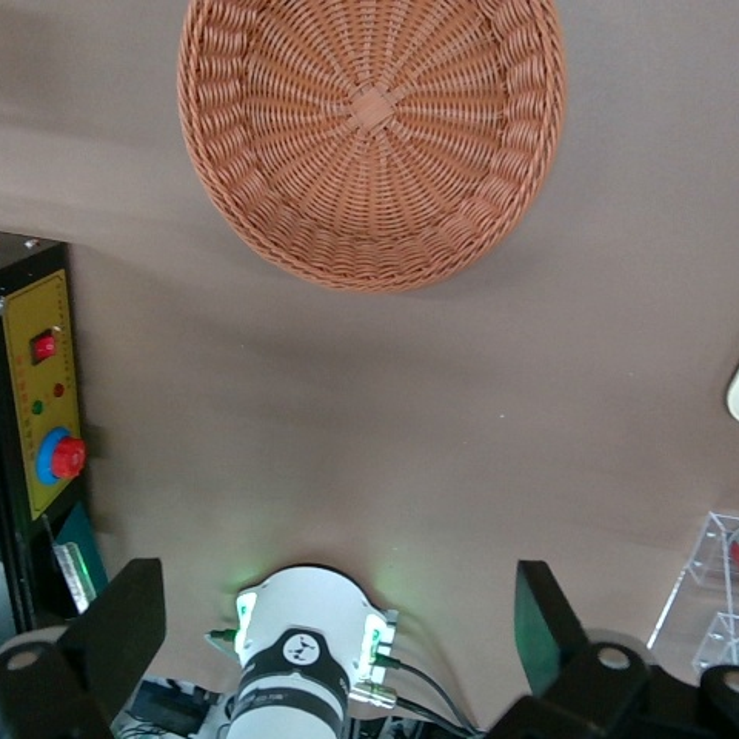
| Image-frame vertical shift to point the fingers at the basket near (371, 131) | Up. |
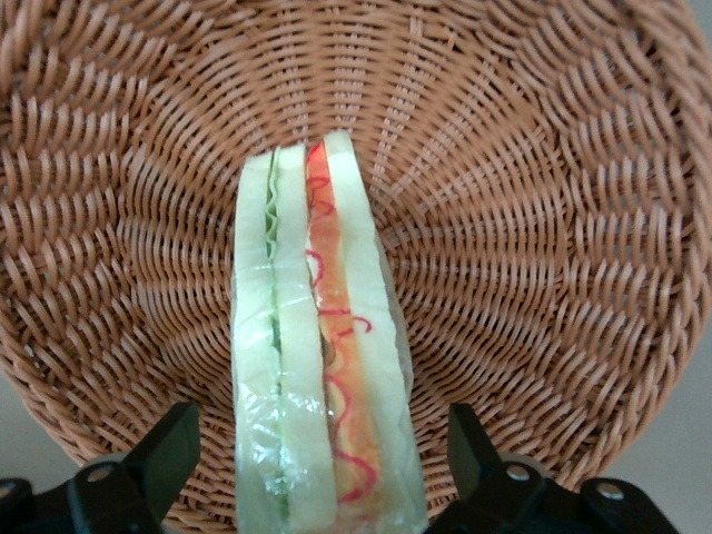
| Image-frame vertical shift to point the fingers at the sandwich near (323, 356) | Up. |
